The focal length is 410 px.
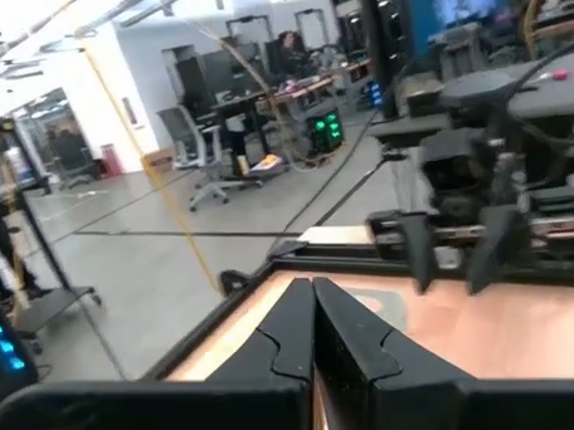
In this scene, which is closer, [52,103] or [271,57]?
[271,57]

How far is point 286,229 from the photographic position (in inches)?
129.19

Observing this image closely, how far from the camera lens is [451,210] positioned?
380mm

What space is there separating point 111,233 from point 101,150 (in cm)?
225.5

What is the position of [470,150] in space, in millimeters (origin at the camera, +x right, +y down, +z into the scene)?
(152, -54, 346)

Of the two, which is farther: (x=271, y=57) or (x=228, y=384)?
(x=271, y=57)

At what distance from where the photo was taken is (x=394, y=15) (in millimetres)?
952

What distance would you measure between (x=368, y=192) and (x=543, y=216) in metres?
3.220

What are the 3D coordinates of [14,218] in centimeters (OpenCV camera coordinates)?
(-185.6, 2.1, 267.5)

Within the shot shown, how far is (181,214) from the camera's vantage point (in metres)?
4.401

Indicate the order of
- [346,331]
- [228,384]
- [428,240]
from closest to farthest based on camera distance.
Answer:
[228,384] → [346,331] → [428,240]

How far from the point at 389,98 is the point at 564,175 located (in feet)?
1.404

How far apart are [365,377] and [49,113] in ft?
21.904

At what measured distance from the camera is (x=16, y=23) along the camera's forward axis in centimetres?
517.6

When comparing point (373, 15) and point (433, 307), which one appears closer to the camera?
point (433, 307)

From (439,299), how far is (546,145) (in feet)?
1.408

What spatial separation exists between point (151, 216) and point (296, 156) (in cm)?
185.8

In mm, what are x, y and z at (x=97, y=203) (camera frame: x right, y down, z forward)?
(-2781, -175, 5846)

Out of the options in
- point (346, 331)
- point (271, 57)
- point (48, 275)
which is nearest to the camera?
point (346, 331)

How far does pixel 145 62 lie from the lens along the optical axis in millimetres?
5847

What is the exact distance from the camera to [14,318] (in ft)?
8.738

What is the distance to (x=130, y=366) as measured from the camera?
6.932ft

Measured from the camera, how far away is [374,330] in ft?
0.245
